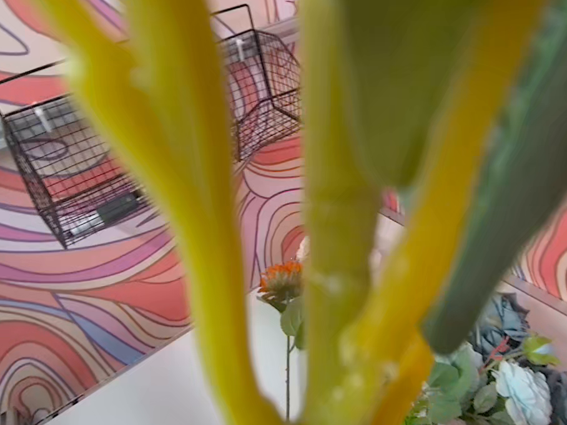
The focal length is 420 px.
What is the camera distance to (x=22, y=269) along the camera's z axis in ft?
2.112

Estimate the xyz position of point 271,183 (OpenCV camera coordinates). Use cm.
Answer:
(-1.9, -5.0, 80.4)

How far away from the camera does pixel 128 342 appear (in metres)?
0.759

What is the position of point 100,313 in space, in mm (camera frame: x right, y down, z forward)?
(-296, 156, 721)

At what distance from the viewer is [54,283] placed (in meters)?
0.672

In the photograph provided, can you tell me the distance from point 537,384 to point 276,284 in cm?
40.8

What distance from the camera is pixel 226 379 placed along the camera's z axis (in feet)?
0.248

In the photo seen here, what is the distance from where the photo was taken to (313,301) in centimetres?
8.0

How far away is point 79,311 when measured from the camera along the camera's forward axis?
2.305 ft

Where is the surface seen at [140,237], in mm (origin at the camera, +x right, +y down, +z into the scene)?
(-230, 39, 713)

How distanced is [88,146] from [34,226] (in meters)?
0.134

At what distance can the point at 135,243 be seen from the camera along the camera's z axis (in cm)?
71.3

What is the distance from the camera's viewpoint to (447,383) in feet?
1.289

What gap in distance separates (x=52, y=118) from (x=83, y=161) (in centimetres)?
6.7

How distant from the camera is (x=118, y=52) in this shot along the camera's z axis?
0.068 m

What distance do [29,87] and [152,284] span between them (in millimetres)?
335

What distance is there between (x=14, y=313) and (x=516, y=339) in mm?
685
